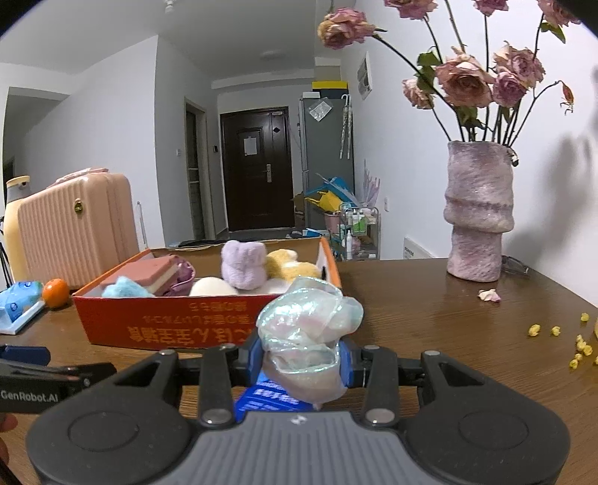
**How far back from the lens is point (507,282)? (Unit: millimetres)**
406 millimetres

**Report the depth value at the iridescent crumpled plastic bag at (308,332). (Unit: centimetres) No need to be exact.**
12 centimetres

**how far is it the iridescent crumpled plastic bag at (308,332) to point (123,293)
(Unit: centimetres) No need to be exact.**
24 centimetres

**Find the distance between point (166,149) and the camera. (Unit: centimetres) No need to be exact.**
258 centimetres

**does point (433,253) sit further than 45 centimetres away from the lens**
Yes

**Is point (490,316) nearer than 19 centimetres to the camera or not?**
No

